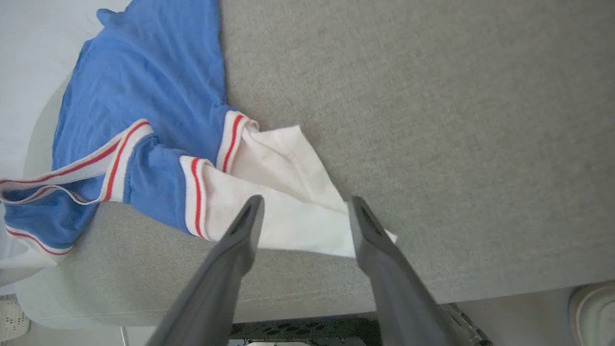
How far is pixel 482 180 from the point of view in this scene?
13.5 centimetres

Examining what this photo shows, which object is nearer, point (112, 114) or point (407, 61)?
point (407, 61)

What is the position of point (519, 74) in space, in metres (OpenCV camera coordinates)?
(0.126, -0.069, 0.136)

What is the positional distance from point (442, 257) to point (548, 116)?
0.100 m

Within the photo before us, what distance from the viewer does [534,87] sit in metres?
0.132

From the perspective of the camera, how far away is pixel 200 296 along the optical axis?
0.063m

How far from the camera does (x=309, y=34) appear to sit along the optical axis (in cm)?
19.6

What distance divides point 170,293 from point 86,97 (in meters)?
0.313

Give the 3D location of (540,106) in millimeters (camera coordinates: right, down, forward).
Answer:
(132, -48, 130)

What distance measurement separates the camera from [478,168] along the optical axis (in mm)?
137

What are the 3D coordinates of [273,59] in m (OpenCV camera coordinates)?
(-0.030, -0.115, 0.206)

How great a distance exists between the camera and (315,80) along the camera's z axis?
187 mm

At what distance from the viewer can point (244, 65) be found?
0.218 metres

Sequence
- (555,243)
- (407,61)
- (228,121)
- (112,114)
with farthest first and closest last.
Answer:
(112,114) > (228,121) > (407,61) > (555,243)

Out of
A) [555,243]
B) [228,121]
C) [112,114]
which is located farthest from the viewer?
[112,114]

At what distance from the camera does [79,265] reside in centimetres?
29.0

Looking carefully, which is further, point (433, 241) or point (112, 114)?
point (112, 114)

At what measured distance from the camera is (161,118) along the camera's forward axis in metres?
0.242

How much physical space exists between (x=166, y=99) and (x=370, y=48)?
207 millimetres

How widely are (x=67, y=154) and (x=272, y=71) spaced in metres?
0.346

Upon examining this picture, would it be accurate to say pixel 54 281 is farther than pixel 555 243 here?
Yes

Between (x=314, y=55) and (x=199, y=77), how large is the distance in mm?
118

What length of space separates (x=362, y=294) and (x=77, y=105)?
461 millimetres
